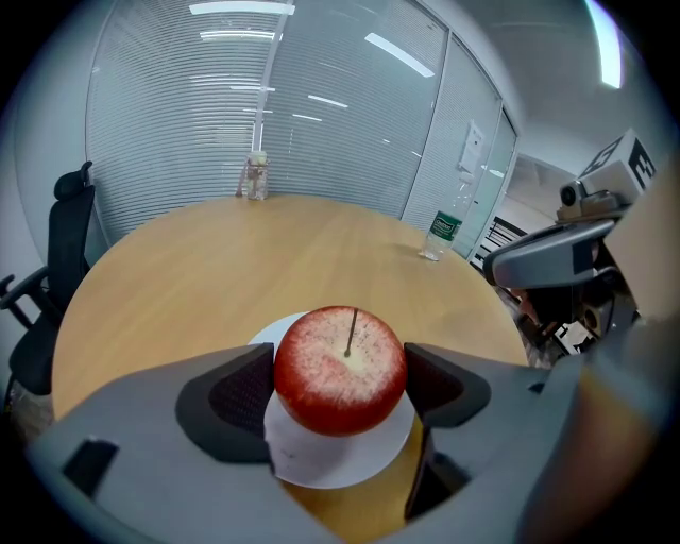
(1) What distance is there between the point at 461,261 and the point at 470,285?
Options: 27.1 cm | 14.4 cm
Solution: 14.4 cm
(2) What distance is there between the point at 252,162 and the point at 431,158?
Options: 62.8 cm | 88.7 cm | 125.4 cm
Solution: 125.4 cm
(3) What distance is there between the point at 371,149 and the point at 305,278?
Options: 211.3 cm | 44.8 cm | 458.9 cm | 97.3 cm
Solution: 97.3 cm
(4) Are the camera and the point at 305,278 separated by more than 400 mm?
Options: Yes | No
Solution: No
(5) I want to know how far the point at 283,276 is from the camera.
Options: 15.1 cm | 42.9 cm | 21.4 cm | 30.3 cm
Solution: 21.4 cm
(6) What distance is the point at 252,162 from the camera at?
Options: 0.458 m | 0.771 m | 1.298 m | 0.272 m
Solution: 0.458 m
